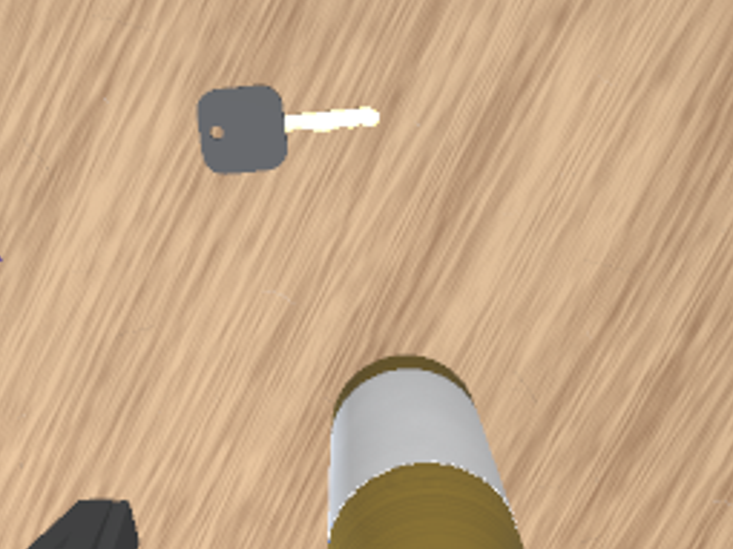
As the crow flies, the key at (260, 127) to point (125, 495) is 0.128 metres.
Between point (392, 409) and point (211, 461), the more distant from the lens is point (211, 461).
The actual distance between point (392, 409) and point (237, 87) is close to 0.107 metres.
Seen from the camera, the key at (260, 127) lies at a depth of 0.325 metres.
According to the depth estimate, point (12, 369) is 0.344 metres from the camera.
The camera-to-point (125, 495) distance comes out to 0.354 metres.
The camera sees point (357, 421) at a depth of 0.304 metres.
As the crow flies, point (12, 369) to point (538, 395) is 0.168 metres.
